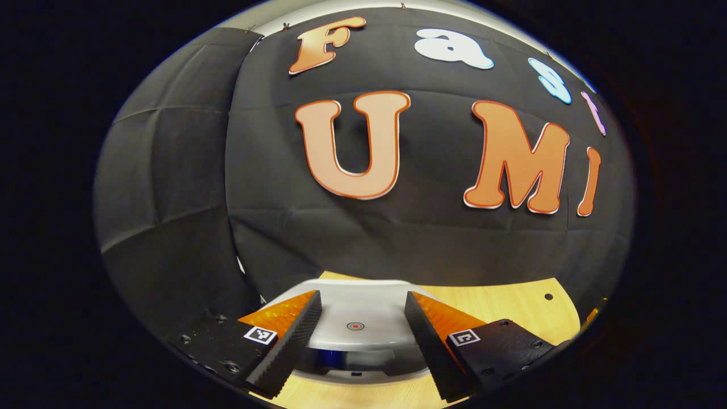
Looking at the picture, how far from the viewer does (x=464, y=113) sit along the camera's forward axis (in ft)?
1.019

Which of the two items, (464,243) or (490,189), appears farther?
(464,243)

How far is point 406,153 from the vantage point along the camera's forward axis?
382 mm

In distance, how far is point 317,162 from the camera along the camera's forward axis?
452 millimetres

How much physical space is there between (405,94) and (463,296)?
0.720m

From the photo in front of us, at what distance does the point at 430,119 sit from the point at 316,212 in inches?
15.90

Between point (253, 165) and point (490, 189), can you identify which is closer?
point (490, 189)

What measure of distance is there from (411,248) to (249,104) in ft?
2.438

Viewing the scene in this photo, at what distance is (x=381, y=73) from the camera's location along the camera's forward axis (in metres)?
0.319

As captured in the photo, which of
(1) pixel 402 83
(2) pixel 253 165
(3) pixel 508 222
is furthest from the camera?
(2) pixel 253 165

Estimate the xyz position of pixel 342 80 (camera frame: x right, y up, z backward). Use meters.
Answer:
(-0.050, 0.357, -0.348)

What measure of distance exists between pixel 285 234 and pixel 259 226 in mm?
113

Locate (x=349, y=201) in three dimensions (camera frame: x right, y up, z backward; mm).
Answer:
(-36, 17, -471)

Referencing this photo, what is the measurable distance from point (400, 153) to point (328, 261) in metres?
0.439

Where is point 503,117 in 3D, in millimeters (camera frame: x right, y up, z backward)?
(324, 234, -274)

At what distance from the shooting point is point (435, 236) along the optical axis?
0.451m

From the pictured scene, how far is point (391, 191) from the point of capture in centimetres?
42.6

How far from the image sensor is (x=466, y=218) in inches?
16.01

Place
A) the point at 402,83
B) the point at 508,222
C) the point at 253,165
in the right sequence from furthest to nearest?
the point at 253,165 → the point at 508,222 → the point at 402,83

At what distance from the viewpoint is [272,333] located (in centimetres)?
6.8

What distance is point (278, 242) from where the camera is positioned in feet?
1.899

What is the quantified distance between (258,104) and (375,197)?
20.11 inches

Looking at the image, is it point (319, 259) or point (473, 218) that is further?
point (319, 259)
